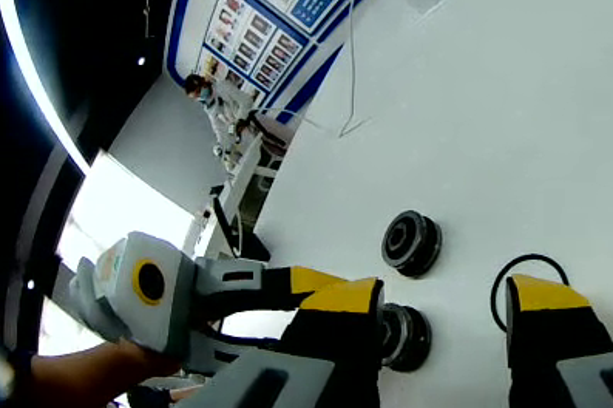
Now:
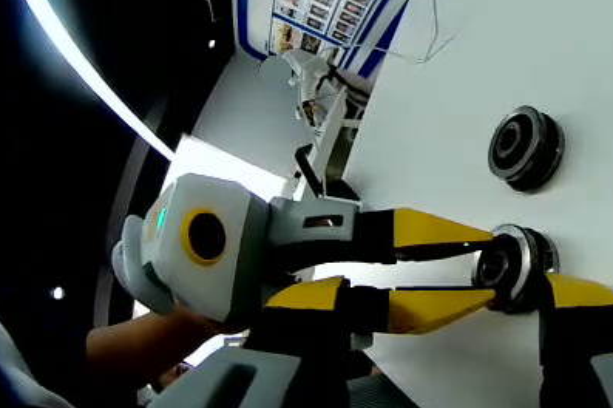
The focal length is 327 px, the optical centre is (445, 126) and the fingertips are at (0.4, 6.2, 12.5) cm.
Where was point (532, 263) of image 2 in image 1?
[408, 334]
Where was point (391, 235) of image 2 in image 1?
[290, 287]
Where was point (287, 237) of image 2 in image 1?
[210, 288]
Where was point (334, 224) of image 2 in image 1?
[246, 278]
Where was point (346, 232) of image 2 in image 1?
[256, 284]
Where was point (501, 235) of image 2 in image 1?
[386, 310]
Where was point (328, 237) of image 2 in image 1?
[242, 287]
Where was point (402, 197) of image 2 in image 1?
[306, 259]
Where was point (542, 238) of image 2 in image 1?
[418, 315]
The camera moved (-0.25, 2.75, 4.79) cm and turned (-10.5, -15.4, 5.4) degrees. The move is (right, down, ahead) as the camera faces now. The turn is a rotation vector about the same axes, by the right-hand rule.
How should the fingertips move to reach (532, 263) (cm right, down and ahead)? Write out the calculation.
Match in image 1: (408, 334)
Lens distortion: too large to triangulate
Depth by eye ≈ 12.6 cm
Right of the camera ≈ 3.7 cm
Down from the camera ≈ 5.8 cm
Offset = (right, down, depth) − fingertips = (3.7, 5.8, 12.6) − (0.4, 6.2, 12.5) = (3.3, -0.4, 0.1) cm
Between the fingers? maybe
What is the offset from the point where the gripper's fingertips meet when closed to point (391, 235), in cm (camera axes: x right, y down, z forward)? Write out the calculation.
Match in image 1: (290, 287)
Lens distortion: too large to triangulate
Depth by eye ≈ 15.1 cm
Right of the camera ≈ -2.6 cm
Down from the camera ≈ 5.3 cm
Offset = (right, down, depth) − fingertips = (-2.6, 5.3, 15.1) − (0.4, 6.2, 12.5) = (-3.0, -0.9, 2.6) cm
Between the fingers? no
